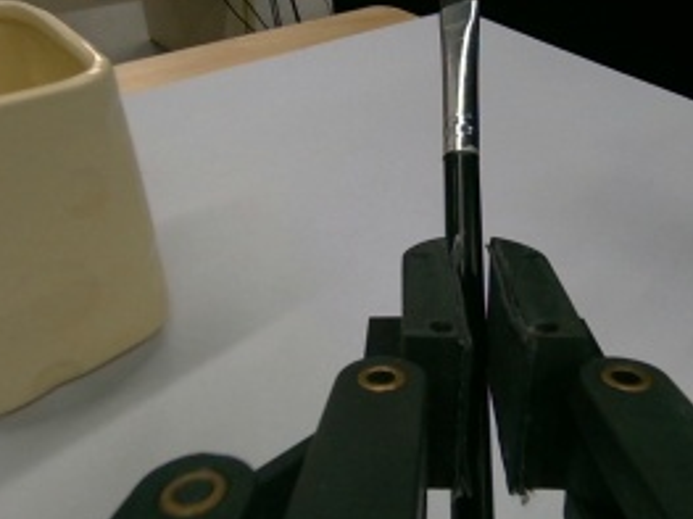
Camera distance of pixel (588,193)?
Answer: About 32.4 cm.
Camera distance of the brush @ (459,111)?
Answer: About 10.0 cm.
Camera distance of pixel (11,56)?
Answer: About 21.3 cm.
Camera distance of pixel (322,30)?
Answer: About 55.0 cm.
Camera distance of pixel (127,391)?
Answer: About 21.8 cm.
Camera distance of pixel (191,322)?
Answer: About 24.4 cm.
Pixel (267,56) or pixel (117,98), farther from camera?
Answer: Pixel (267,56).
I'm wondering how far the brush @ (459,111) is from pixel (191,322).
Answer: About 17.4 cm.
